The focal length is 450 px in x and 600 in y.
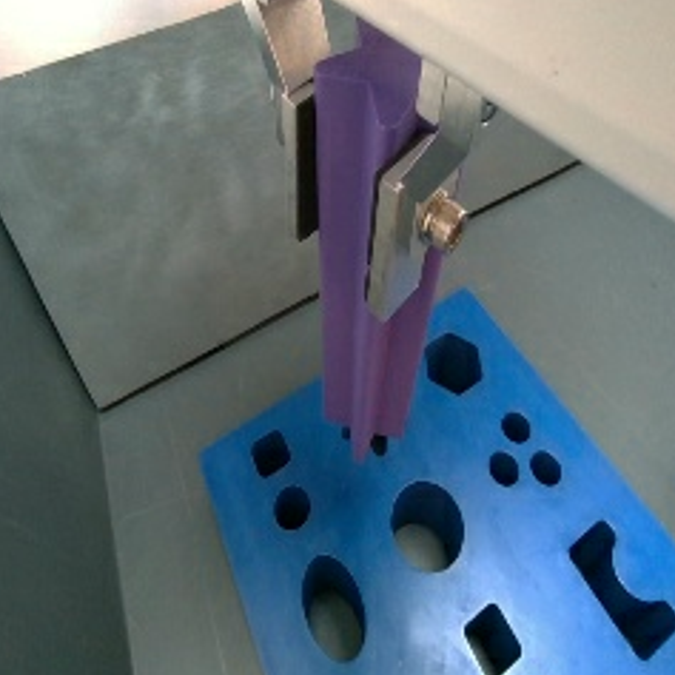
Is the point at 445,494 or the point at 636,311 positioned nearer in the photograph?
the point at 445,494

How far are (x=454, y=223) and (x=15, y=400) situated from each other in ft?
0.969

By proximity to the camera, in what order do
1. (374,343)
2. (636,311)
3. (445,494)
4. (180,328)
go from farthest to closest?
(636,311) > (180,328) > (445,494) > (374,343)

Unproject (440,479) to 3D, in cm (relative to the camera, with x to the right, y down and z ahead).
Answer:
(6.5, 6.7, 28.3)

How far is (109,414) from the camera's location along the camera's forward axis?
372 mm

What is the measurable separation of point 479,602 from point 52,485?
0.882 ft

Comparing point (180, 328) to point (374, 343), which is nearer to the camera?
point (374, 343)

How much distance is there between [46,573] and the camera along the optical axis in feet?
0.805

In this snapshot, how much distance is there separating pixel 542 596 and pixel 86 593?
27.1 cm

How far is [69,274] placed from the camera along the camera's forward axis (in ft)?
1.152

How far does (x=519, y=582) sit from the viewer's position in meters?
0.252

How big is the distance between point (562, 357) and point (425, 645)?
0.240 meters

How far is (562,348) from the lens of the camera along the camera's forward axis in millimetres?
396

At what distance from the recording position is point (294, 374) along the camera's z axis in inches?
15.27

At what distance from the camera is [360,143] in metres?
0.129

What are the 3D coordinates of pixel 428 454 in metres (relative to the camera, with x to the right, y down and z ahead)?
(0.059, 0.057, 0.292)

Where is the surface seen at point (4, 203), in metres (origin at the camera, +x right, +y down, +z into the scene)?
(-0.256, -0.077, 0.332)

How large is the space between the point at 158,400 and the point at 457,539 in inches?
10.03

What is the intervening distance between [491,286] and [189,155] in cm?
29.2

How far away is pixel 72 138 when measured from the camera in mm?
345

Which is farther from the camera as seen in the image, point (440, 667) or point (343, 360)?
point (440, 667)

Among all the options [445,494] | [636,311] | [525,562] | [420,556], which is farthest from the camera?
[636,311]

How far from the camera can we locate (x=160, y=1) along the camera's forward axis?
0.688 metres
